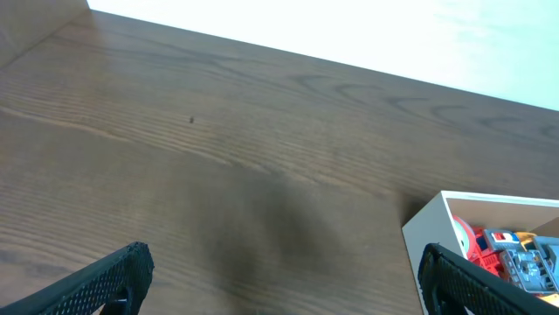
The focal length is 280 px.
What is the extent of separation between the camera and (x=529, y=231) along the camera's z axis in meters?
0.392

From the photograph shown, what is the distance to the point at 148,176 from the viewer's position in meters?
0.404

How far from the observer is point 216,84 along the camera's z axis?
0.548 metres

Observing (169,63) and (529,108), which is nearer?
(169,63)

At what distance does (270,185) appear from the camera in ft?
1.378

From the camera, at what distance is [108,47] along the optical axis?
1.895ft

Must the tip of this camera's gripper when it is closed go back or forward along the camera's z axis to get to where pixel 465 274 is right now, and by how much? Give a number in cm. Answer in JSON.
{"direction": "back", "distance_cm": 2.4}

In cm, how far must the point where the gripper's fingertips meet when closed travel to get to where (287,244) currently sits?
28.4

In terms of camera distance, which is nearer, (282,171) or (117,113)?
(282,171)

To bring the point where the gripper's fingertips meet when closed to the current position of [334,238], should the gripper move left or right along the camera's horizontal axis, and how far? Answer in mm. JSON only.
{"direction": "right", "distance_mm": 71}

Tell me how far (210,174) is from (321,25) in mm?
396

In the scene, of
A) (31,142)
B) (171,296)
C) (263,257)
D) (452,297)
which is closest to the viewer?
(452,297)

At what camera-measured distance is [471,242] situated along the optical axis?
1.053 ft

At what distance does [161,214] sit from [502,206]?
0.429 meters

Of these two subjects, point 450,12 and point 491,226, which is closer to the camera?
point 491,226

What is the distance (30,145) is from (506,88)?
2.969 feet

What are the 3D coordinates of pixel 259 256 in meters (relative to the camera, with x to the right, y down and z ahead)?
(-0.027, 0.123, 0.354)

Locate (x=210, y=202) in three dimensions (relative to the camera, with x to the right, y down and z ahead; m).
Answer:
(-0.098, 0.061, 0.392)

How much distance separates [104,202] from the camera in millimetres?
371

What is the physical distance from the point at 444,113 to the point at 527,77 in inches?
8.03

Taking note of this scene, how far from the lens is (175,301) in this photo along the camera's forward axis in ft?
1.021

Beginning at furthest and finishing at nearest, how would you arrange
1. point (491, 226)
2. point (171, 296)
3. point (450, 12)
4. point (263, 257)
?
1. point (450, 12)
2. point (491, 226)
3. point (263, 257)
4. point (171, 296)

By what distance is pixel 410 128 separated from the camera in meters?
0.541

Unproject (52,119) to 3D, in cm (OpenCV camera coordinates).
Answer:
(-36.3, -6.1, 44.5)

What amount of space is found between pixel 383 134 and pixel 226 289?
0.373 m

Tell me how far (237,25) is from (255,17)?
0.048 metres

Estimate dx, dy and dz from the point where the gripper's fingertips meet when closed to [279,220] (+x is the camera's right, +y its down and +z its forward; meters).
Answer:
(-0.003, 0.051, 0.292)
